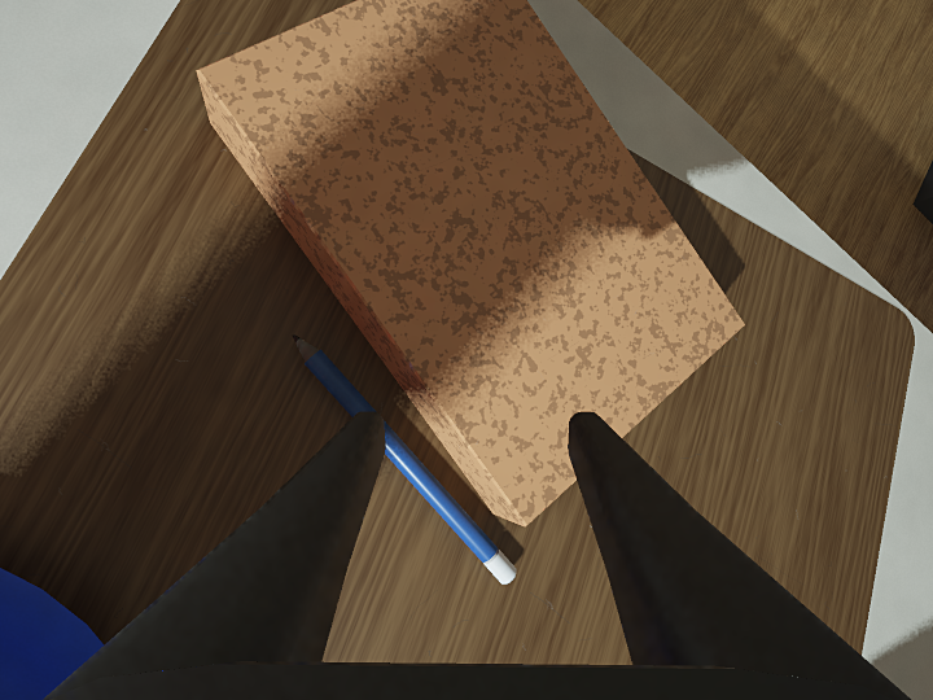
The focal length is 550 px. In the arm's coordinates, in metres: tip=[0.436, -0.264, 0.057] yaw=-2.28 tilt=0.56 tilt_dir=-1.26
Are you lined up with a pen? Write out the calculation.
Pen: at (410, 466)
Where the gripper would land: (396, 433)
Offset right in the picture ≈ 0.003 m
Offset up in the picture ≈ -0.012 m
Picture right, in the arm's axes = (cos(yaw), sin(yaw)) = (cos(-2.28), sin(-2.28)) = (-0.651, -0.759)
Picture up, in the arm's axes = (-sin(yaw), cos(yaw)) = (0.759, -0.651)
Move = offset right × picture right + offset up × picture up = 0.003 × (-0.651, -0.759) + (-0.012) × (0.759, -0.651) = (-0.011, 0.006) m
Target = tip + move = (0.436, -0.264) + (-0.011, 0.006) = (0.425, -0.258) m
Distance to move = √((-0.011)² + 0.006²) = 0.013 m
Lined up (within 0.02 m)? 0.013 < 0.02, so yes
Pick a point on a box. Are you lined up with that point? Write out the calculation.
Box: at (474, 226)
Where the gripper would land: (396, 433)
Offset right in the picture ≈ 0.020 m
Offset up in the picture ≈ 0.073 m
Picture right, in the arm's axes = (cos(yaw), sin(yaw)) = (cos(-2.28), sin(-2.28)) = (-0.651, -0.759)
Picture up, in the arm's axes = (-sin(yaw), cos(yaw)) = (0.759, -0.651)
Move = offset right × picture right + offset up × picture up = 0.020 × (-0.651, -0.759) + 0.073 × (0.759, -0.651) = (0.042, -0.063) m
Target = tip + move = (0.436, -0.264) + (0.042, -0.063) = (0.478, -0.327) m
Distance to move = √(0.042² + (-0.063)²) = 0.076 m
Lined up (within 0.02 m)? 0.076 ≥ 0.02, so no
